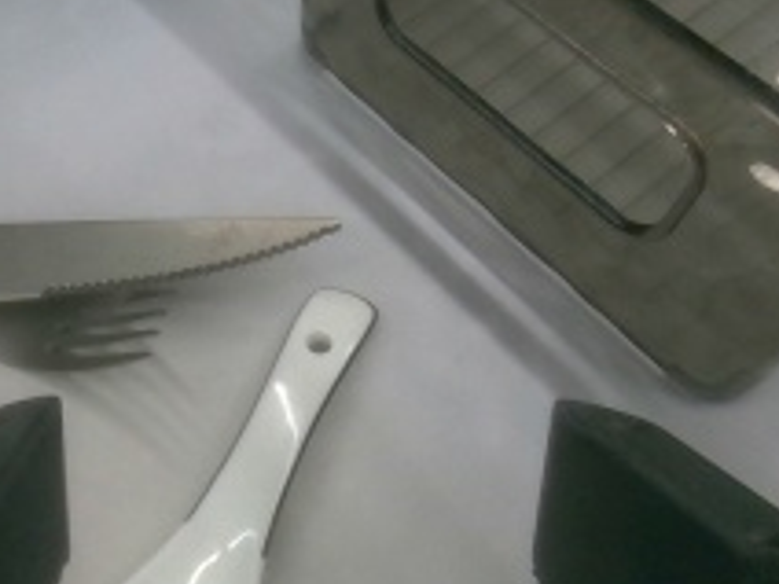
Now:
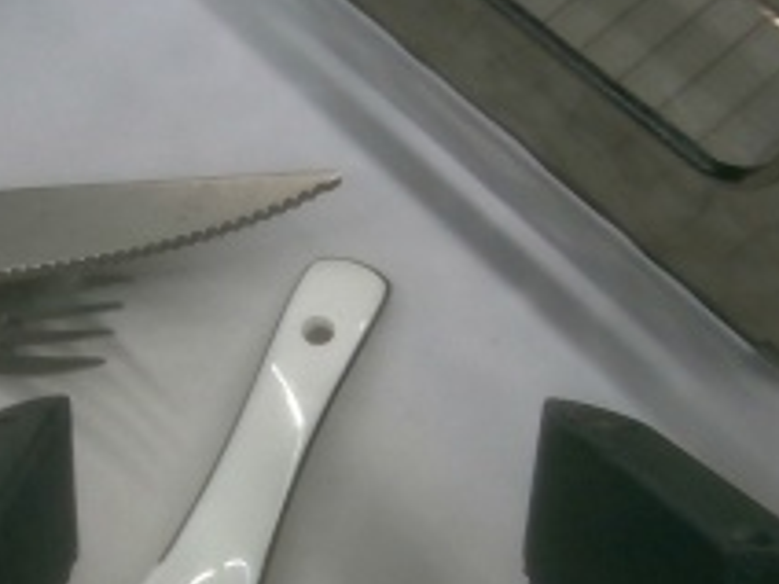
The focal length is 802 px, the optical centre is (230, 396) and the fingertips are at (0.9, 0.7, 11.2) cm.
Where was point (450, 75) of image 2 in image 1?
[428, 151]
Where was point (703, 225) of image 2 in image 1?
[624, 274]
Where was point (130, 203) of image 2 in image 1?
[170, 236]
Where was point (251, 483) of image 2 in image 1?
[259, 466]
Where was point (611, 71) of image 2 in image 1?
[554, 153]
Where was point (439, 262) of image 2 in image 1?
[416, 296]
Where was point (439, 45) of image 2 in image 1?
[420, 128]
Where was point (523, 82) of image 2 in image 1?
[486, 159]
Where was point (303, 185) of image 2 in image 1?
[310, 227]
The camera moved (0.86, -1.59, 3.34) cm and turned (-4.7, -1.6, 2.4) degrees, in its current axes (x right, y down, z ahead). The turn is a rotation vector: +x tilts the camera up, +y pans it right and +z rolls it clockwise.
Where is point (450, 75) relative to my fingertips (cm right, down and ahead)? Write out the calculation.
Match in image 1: (428, 151)
Lens distortion: small
With the camera's turn undone = (428, 151) rotated by (4.7, 1.6, -2.4) degrees = (446, 66)
Parallax in y = 66 - 75 = -9 px, too small to triangulate
Depth by eye ≈ 16.7 cm
Right of the camera = (x - centre x) · depth / focal length = (450 - 230) · 16.7 / 802 = 4.6 cm
Down from the camera = (y - centre y) · depth / focal length = (75 - 396) · 16.7 / 802 = -6.7 cm
Offset = (right, down, depth) - fingertips = (4.6, -6.7, 16.7) - (0.9, 0.7, 11.2) = (3.7, -7.4, 5.5) cm
Is that point where the fingertips would close? no
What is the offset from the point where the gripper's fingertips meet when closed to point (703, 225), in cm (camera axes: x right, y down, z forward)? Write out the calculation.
Match in image 1: (624, 274)
Lens distortion: small
With the camera's turn undone = (624, 274) rotated by (4.7, 1.6, -2.4) degrees = (652, 186)
Parallax in x = 652 - 703 = -51 px
Pixels from centre = 652 - 230 = 422 px
Depth = (focal length · move right - pixels from centre · move ahead) / parallax = (802 · 0.86 - 422 · 3.34) / (-51) = (689.72 - 1409.48) / (-51) = -719.76 / (-51) = 14.1 cm
Right of the camera = (x - centre x) · depth / focal length = (703 - 230) · 14.1 / 802 = 8.3 cm
Down from the camera = (y - centre y) · depth / focal length = (225 - 396) · 14.1 / 802 = -3.0 cm
Offset = (right, down, depth) - fingertips = (8.3, -3.0, 14.1) - (0.9, 0.7, 11.2) = (7.4, -3.7, 2.9) cm
Is that point where the fingertips would close? no
